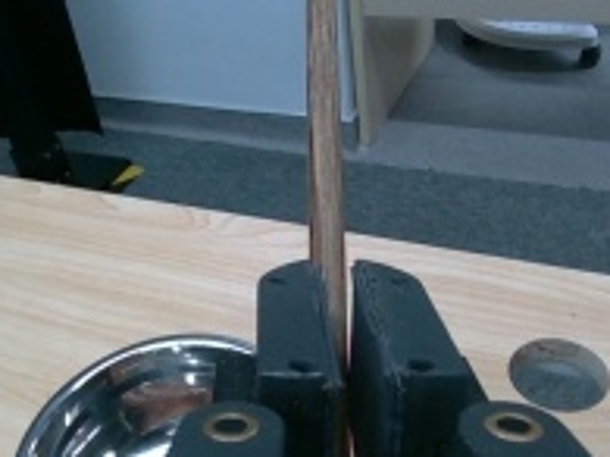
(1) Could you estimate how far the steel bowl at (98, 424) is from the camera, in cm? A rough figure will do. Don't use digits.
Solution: thirty-two centimetres
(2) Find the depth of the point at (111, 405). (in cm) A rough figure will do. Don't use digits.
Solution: thirty-three centimetres
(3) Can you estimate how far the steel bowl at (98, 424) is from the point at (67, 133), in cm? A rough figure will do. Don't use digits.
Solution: one hundred seventy-six centimetres
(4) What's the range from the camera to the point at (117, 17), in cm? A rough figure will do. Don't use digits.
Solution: one hundred seventy-four centimetres
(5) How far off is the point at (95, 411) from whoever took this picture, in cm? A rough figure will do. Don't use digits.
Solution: thirty-two centimetres
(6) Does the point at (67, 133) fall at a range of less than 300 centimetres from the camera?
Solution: yes
